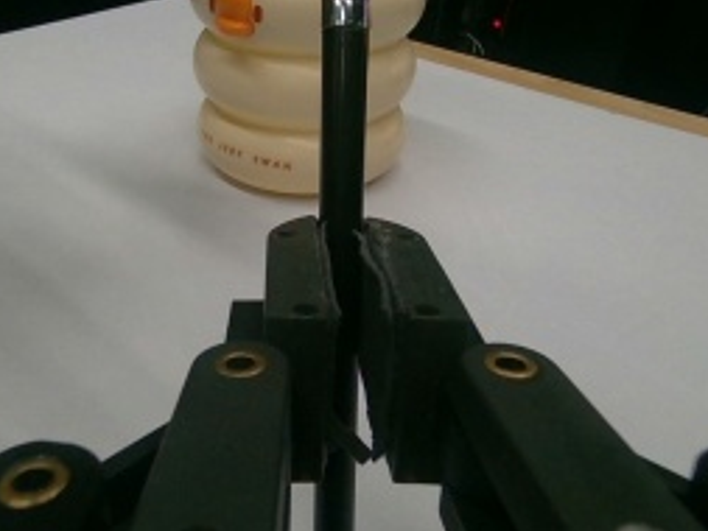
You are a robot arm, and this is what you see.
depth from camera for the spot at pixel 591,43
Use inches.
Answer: around 63.8 in
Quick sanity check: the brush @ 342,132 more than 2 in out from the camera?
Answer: yes
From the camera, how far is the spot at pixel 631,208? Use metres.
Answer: around 0.301 m
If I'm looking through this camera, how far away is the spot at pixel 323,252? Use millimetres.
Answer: around 89 mm
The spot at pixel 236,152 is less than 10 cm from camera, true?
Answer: no
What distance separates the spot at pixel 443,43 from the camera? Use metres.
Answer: around 1.811 m
